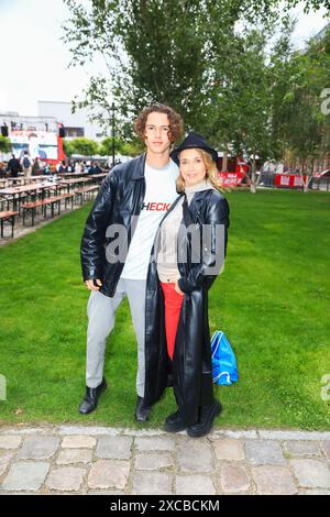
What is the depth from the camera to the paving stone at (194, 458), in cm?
298.4
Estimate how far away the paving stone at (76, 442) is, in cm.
311.7
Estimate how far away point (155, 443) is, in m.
3.121
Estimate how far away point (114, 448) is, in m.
3.057
